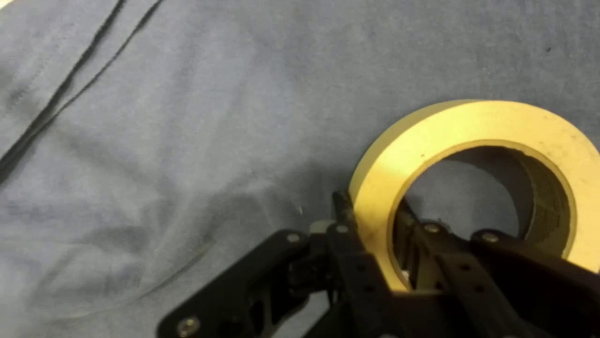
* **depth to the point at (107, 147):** 182 mm.
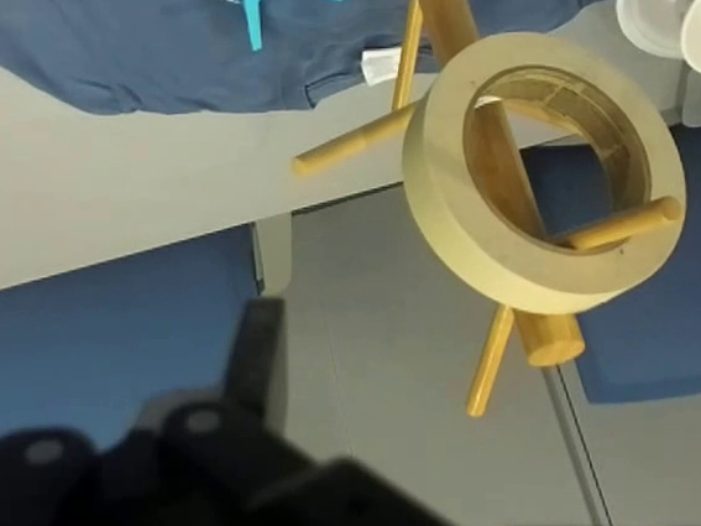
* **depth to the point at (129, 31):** 643 mm.
